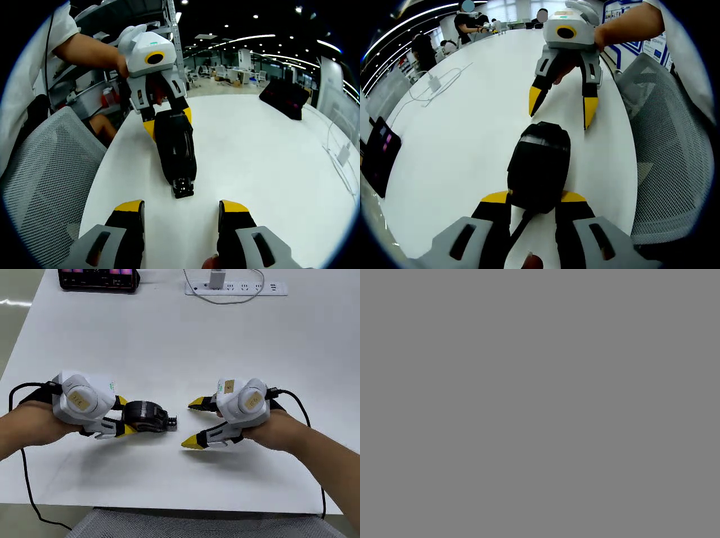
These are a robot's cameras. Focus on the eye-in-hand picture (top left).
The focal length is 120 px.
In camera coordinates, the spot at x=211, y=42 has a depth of 3.810 m.
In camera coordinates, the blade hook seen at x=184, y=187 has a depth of 0.142 m.
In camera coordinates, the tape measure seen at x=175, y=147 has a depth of 0.136 m.
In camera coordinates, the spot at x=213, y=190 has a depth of 0.145 m.
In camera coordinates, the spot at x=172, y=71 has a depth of 0.187 m.
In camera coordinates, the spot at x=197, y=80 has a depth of 4.170 m.
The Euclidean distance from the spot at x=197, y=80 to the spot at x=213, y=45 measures 2.135 m.
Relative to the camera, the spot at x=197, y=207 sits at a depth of 0.128 m.
